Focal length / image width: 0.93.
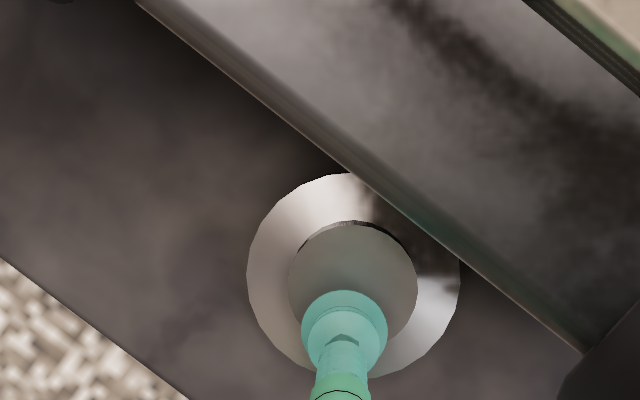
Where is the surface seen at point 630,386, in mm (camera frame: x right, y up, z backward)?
(80, -48, -154)

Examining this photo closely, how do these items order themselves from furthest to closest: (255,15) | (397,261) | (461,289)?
(461,289) > (397,261) > (255,15)

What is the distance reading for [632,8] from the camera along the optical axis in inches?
4.08

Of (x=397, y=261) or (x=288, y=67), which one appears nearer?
(x=288, y=67)

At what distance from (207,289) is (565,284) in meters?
0.150

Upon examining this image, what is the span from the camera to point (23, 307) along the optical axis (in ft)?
0.930

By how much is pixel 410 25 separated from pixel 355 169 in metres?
0.044

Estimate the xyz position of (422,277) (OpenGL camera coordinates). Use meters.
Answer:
(0.042, -0.032, -0.245)

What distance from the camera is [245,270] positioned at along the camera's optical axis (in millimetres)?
261

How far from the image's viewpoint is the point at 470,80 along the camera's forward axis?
0.558 feet

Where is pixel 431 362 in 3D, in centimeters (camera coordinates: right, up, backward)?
(4.9, -7.2, -26.2)

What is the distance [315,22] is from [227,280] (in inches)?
5.19

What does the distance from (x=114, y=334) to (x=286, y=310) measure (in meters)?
0.082

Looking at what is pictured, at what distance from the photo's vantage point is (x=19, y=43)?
251 millimetres

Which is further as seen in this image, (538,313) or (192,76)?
(192,76)

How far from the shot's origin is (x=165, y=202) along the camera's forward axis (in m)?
0.258

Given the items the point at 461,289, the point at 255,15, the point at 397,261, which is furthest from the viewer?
the point at 461,289

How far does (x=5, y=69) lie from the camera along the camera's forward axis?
0.253 m

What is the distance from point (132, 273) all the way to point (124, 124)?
0.066 metres

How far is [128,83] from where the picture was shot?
25.1 cm

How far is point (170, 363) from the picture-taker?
0.884 ft

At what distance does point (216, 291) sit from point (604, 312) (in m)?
0.156
